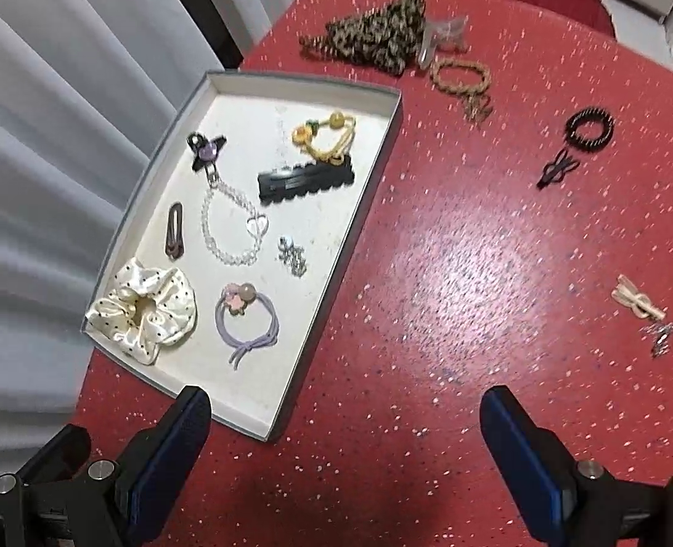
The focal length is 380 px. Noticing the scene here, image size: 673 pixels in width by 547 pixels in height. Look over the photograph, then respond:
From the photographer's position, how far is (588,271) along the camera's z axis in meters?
0.26

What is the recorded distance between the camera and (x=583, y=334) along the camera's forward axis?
0.24 metres

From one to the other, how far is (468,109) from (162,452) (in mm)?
345

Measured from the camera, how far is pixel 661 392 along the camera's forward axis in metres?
0.22

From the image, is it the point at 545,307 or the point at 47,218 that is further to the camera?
the point at 47,218

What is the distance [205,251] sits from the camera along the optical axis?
31.9cm

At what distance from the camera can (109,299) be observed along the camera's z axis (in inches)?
11.04

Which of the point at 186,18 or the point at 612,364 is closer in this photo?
the point at 612,364

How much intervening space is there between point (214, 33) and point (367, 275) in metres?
0.62

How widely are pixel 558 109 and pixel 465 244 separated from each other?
0.589ft

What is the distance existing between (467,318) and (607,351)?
122 millimetres

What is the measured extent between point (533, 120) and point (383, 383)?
0.887 feet

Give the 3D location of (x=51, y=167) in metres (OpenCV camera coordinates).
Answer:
(-0.344, -0.133, 0.352)

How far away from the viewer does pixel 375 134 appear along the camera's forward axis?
0.32m

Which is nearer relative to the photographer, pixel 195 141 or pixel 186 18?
pixel 195 141

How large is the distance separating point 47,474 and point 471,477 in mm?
261

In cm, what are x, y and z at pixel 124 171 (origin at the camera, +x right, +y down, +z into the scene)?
(-30.3, -14.9, 47.3)

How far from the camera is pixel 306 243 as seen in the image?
0.993 feet

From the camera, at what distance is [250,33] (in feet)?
1.98

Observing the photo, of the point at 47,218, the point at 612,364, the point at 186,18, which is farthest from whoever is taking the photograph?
the point at 186,18

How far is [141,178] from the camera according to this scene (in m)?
0.32

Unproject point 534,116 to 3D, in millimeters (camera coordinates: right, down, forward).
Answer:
(184, -150, 301)

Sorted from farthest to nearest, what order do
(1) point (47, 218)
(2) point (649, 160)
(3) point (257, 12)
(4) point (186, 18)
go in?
(3) point (257, 12)
(4) point (186, 18)
(1) point (47, 218)
(2) point (649, 160)
